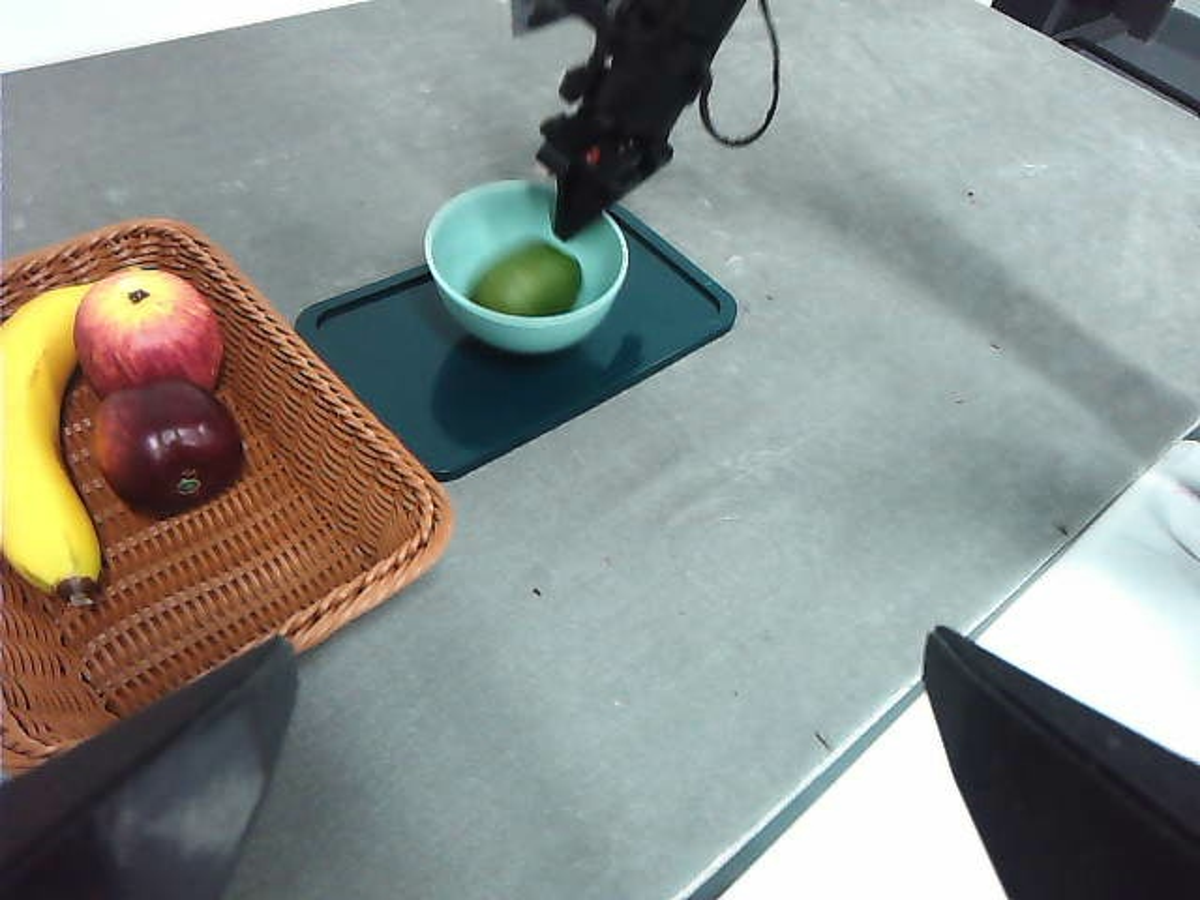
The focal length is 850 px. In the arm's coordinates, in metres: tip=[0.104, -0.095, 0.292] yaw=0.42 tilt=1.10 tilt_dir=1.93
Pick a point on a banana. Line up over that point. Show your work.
Banana: at (38, 471)
Going straight down, the gripper lands: below the picture
Error right in the picture ≈ -0.246 m
Error up in the picture ≈ 0.201 m
Picture right, in the arm's axes = (cos(yaw), sin(yaw)) = (cos(0.42), sin(0.42)) = (0.913, 0.408)
Picture up, in the arm's axes = (-sin(yaw), cos(yaw)) = (-0.408, 0.913)
Move = error right · picture right + error up · picture up = -0.246 · (0.913, 0.408) + 0.201 · (-0.408, 0.913) = (-0.307, 0.083) m
Goal = tip + move = (0.104, -0.095) + (-0.307, 0.083) = (-0.203, -0.012) m
Distance to move = √((-0.307)² + 0.083²) = 0.318 m
Lined up before the move (within 0.02 m)? 0.318 ≥ 0.02, so no
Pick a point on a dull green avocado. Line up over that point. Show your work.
Dull green avocado: at (527, 282)
Going straight down, the gripper lands: below the picture
Error right in the picture ≈ -0.031 m
Error up in the picture ≈ 0.371 m
Picture right, in the arm's axes = (cos(yaw), sin(yaw)) = (cos(0.42), sin(0.42)) = (0.913, 0.408)
Picture up, in the arm's axes = (-sin(yaw), cos(yaw)) = (-0.408, 0.913)
Move = error right · picture right + error up · picture up = -0.031 · (0.913, 0.408) + 0.371 · (-0.408, 0.913) = (-0.180, 0.326) m
Goal = tip + move = (0.104, -0.095) + (-0.180, 0.326) = (-0.076, 0.231) m
Distance to move = √((-0.180)² + 0.326²) = 0.372 m
Lined up before the move (within 0.02 m)? 0.372 ≥ 0.02, so no
